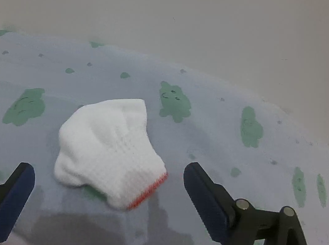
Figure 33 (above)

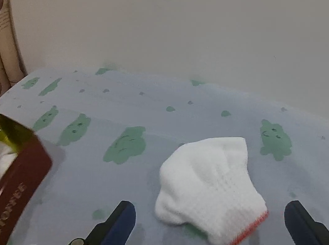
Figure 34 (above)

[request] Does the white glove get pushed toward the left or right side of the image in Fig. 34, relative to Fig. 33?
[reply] right
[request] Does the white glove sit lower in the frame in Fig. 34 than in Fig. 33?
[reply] yes
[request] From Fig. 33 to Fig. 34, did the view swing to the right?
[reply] no
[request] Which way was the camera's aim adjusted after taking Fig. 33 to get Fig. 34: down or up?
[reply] up
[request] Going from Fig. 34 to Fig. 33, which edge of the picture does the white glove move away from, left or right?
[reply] right
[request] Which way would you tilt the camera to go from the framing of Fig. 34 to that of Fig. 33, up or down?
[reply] down
